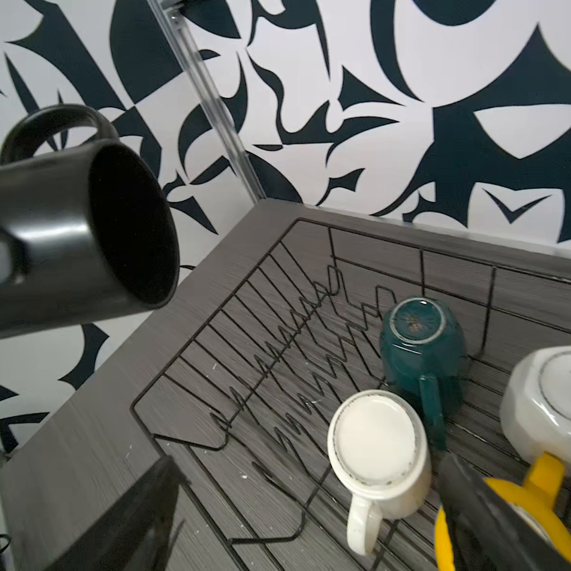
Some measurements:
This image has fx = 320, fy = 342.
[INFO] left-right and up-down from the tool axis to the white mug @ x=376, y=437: right 58 mm, then down 137 mm
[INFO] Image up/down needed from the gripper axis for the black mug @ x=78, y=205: up
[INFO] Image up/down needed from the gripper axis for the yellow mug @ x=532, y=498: down
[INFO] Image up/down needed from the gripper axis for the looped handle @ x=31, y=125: up
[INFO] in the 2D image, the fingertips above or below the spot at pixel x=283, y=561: above
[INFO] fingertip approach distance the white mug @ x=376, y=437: 124 mm
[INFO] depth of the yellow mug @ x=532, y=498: 203 mm
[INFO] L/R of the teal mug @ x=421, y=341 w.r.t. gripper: right
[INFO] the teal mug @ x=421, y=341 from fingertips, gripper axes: right 97 mm, then down 73 mm, then forward 160 mm
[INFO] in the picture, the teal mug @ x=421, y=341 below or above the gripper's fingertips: above
